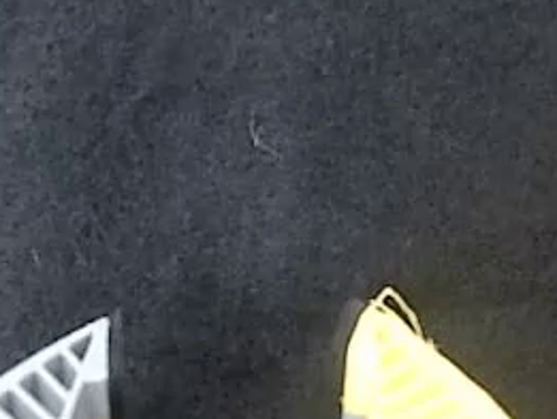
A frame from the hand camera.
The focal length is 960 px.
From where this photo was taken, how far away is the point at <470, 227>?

0.143m

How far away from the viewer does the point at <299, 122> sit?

0.145m

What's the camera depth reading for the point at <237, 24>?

0.146m

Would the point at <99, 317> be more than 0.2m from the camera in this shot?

nope

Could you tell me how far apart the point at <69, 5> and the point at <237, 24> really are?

0.026m

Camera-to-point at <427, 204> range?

0.144m

